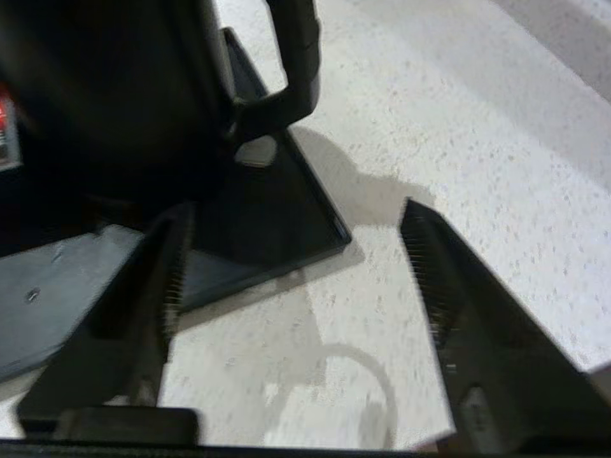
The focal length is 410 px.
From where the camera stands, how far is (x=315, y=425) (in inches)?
8.72

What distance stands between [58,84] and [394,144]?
0.771 feet

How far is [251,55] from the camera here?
37.1cm

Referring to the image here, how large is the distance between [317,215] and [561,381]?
0.696ft

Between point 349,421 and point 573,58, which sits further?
point 573,58

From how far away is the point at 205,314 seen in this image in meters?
0.25

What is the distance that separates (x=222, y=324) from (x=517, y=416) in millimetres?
199

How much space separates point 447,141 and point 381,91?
7.3cm

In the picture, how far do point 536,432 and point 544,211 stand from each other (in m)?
0.27

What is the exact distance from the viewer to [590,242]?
11.19 inches

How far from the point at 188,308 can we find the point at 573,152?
0.30 metres

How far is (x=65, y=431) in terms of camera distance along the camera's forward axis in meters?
0.06

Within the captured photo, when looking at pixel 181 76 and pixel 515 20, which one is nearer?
pixel 181 76

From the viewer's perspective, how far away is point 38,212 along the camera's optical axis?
258 millimetres

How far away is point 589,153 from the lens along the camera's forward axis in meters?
0.32

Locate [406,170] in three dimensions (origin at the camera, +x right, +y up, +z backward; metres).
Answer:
(0.074, 0.043, -0.313)

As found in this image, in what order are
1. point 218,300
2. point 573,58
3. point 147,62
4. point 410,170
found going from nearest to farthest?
point 147,62, point 218,300, point 410,170, point 573,58

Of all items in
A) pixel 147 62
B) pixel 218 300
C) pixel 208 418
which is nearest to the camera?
pixel 147 62

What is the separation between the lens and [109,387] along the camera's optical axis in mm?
63

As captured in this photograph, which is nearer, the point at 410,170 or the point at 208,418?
the point at 208,418

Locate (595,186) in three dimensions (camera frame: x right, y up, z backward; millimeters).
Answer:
(202, 30, -307)

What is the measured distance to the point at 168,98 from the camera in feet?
0.66

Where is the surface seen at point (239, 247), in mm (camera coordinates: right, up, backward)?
(-43, -12, -262)
